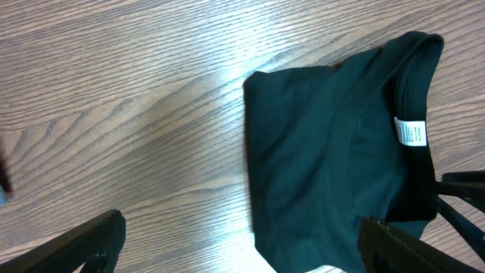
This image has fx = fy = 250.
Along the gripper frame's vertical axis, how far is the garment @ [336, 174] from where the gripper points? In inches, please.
3.5in down.

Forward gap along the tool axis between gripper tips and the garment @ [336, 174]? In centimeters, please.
16.3cm.

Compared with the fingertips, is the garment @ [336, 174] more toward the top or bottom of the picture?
Top.

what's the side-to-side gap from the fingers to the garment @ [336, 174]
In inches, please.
4.2in to the right.

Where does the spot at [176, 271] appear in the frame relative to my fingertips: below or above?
Below.

